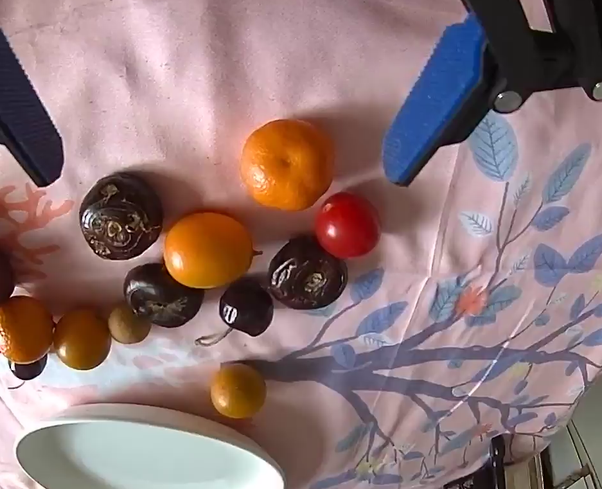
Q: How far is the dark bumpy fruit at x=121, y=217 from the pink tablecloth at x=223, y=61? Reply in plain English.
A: My estimate is 80 millimeters.
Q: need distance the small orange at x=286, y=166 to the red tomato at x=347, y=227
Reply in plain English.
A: ~42 millimeters
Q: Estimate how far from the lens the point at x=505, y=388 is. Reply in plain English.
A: Roughly 328 millimeters.
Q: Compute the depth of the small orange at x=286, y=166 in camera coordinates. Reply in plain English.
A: The camera is 150 millimeters from the small orange at x=286, y=166.
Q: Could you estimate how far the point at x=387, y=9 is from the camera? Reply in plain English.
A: It's 142 millimeters away.
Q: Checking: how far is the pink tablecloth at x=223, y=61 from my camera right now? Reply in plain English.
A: Close to 146 millimeters.
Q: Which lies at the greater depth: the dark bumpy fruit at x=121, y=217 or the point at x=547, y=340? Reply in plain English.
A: That would be the point at x=547, y=340.
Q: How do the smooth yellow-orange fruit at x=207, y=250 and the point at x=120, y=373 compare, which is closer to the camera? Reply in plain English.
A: The smooth yellow-orange fruit at x=207, y=250 is nearer.
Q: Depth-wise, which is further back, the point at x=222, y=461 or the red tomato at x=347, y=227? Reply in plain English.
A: The point at x=222, y=461 is deeper.
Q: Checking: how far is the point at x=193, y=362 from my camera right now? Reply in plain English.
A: I'd say 244 millimeters.
